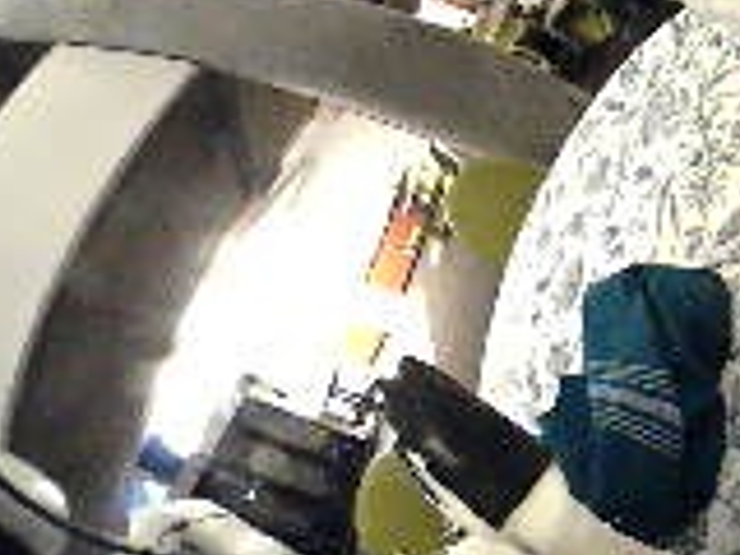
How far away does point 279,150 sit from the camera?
119.41 inches

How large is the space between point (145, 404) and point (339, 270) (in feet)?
10.406

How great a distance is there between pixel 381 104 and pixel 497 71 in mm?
604

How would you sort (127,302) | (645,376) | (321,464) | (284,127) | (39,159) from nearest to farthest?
(645,376) → (39,159) → (127,302) → (284,127) → (321,464)

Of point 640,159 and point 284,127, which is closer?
point 640,159

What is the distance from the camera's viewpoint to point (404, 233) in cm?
530.1

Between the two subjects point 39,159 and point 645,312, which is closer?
point 645,312

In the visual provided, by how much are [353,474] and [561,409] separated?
4.053 m

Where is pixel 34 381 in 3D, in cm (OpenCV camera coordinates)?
(-173.7, 57.4, 131.5)

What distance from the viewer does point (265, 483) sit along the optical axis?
3.453 metres

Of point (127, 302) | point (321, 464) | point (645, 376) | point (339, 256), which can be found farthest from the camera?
point (339, 256)

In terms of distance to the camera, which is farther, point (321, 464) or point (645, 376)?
point (321, 464)

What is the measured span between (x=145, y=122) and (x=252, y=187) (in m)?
1.422

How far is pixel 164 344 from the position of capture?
2678 millimetres

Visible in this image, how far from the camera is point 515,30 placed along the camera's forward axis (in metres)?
2.491

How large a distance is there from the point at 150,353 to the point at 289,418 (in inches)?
78.26

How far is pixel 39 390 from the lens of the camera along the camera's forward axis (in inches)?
53.50

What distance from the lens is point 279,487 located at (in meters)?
3.466

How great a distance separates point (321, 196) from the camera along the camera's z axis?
5.295 meters

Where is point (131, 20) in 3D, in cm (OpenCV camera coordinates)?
(-141.5, -155.0, 150.4)

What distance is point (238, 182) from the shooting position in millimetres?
2809

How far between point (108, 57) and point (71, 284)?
1.492m

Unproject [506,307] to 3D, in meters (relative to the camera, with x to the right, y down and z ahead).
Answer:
(0.332, 0.075, 0.832)
